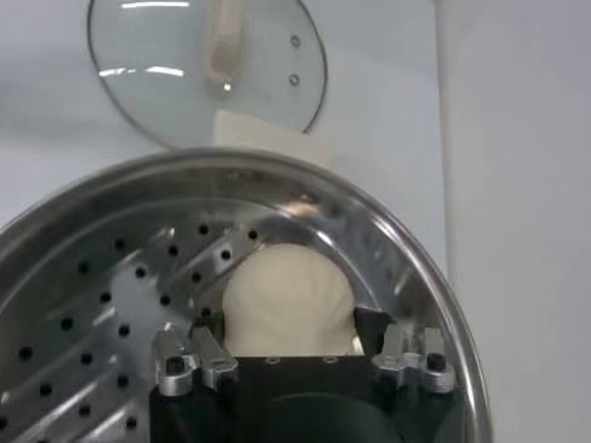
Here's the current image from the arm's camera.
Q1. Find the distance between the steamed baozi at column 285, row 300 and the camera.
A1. ~226 millimeters

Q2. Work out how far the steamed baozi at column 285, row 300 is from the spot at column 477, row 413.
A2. ~145 millimeters

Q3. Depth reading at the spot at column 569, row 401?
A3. ~397 millimeters

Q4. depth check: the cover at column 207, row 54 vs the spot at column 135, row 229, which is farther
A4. the cover at column 207, row 54

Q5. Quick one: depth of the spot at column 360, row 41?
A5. ~570 millimeters

